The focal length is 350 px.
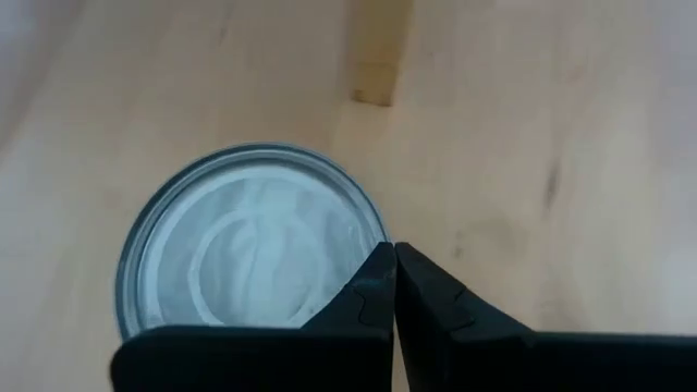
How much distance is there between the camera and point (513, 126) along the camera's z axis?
0.152 meters

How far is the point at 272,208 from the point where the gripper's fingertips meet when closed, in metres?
0.040

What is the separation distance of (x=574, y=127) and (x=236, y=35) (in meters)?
0.157

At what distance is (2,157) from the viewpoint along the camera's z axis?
0.471 ft

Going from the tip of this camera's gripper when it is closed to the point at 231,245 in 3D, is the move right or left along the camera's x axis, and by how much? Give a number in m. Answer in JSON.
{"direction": "left", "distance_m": 0.049}

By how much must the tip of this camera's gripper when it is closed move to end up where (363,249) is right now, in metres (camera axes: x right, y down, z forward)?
(-0.006, -0.003, 0.005)

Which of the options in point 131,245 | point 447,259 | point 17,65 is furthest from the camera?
point 17,65

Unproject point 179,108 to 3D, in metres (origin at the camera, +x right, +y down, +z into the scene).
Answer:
(-0.074, -0.039, 0.151)

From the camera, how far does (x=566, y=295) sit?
0.433 ft

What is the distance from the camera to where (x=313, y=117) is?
15.1 centimetres

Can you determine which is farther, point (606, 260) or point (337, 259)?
point (606, 260)

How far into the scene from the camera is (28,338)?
0.407 feet

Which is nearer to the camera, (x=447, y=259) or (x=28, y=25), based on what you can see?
(x=447, y=259)

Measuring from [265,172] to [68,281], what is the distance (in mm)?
88

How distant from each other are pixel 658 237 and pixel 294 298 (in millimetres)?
144

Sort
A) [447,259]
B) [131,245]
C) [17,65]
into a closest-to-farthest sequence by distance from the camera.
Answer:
[131,245], [447,259], [17,65]

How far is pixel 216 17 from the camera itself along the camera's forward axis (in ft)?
0.543

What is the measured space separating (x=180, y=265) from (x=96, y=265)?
4.7 centimetres

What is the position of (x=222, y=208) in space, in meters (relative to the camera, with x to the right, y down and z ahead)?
(-0.042, 0.003, 0.115)

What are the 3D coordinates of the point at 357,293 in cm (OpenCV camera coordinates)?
(0.1, 1.9, 7.3)

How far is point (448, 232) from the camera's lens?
138 millimetres

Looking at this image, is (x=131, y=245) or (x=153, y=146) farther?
(x=153, y=146)

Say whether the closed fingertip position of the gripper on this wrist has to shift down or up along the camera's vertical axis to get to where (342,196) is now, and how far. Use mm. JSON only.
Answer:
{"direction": "up", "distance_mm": 20}

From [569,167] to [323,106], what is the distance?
0.350ft

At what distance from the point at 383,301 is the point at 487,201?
0.294 ft

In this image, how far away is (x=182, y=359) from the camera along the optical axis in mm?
35

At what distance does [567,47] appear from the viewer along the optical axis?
164mm
